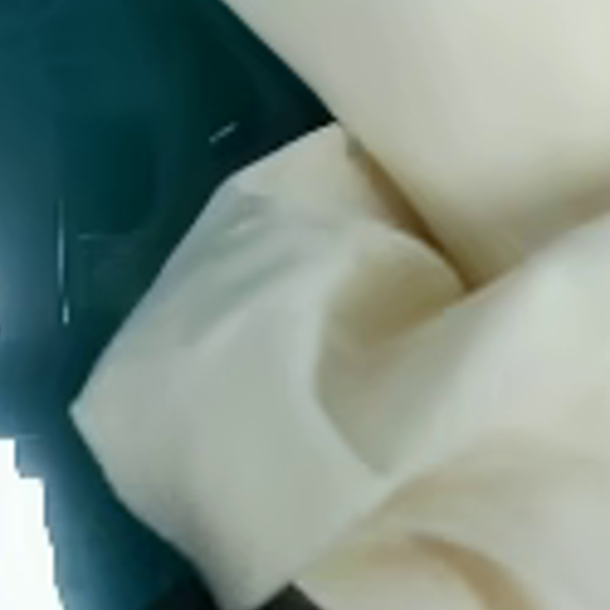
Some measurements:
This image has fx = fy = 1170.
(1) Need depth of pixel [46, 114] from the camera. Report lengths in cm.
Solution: 26.0 centimetres
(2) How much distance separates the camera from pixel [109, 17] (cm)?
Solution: 26.1 centimetres
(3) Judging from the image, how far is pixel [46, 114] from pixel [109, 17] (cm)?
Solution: 2.5 centimetres
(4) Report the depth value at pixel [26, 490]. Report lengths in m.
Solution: 0.266 metres
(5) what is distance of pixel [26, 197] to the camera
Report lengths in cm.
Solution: 26.1 centimetres
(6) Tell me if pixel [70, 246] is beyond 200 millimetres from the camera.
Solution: Yes
